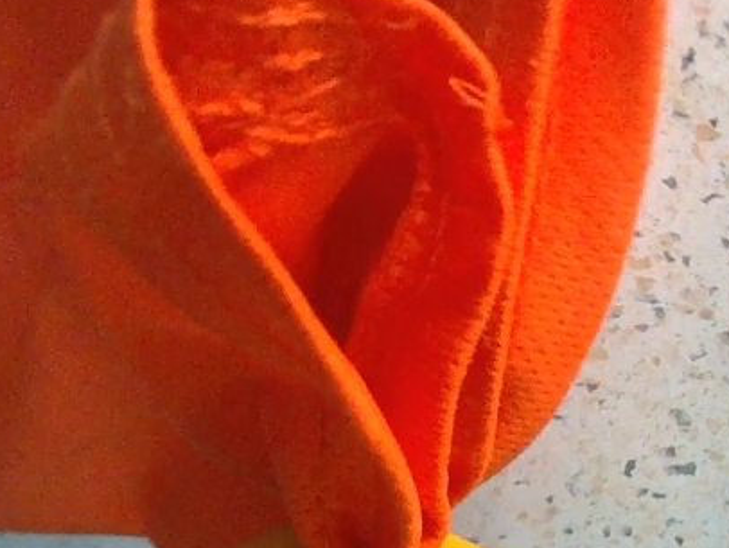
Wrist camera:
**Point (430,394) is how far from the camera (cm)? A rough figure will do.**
about 8 cm

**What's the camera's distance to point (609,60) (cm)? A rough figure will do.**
about 11 cm

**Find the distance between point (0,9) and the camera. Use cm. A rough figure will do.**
about 16 cm

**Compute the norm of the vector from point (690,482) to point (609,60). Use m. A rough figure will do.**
about 0.09 m

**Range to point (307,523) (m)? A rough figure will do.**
about 0.08 m

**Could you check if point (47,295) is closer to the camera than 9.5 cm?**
no

